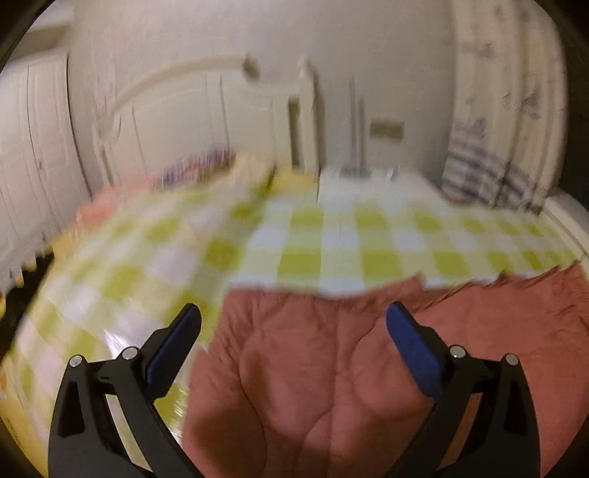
[request] distance camera the surface at (307, 109)
Measure in inches.
[reply] ~35.6 inches
[request] How far would I have to move to get from the surface at (447, 281) to the surface at (307, 109) in a straight line? Measure in inches.
[reply] ~36.7 inches
[request] Check which of the surface at (430, 176) and the surface at (119, 183) is farther from the camera.
[reply] The surface at (119, 183)
[request] I want to know how far the surface at (138, 313) is from the surface at (119, 183). Measure in inches.
[reply] ~62.2 inches
